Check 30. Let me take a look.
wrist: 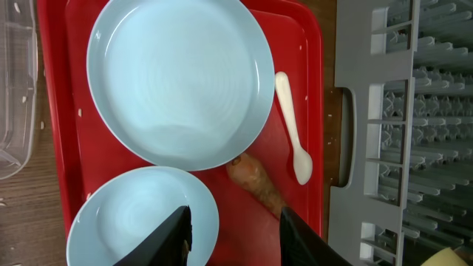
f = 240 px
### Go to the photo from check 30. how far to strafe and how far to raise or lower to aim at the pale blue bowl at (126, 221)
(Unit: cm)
10.6 to the left; 10.6 down

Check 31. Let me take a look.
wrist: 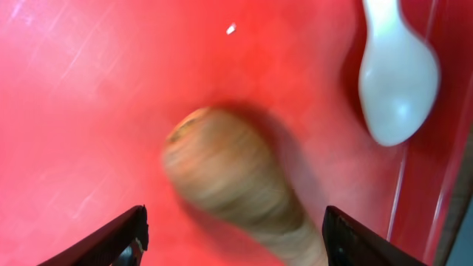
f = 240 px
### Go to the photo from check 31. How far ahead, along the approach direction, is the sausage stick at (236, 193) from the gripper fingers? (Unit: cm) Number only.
1.7

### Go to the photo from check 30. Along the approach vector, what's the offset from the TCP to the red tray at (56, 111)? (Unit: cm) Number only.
10.8

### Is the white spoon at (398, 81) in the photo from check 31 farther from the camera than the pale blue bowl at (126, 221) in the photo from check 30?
Nope

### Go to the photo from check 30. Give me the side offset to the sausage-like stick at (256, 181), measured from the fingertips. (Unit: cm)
2.1 to the right

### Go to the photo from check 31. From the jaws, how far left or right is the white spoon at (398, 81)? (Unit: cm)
6.9 to the right

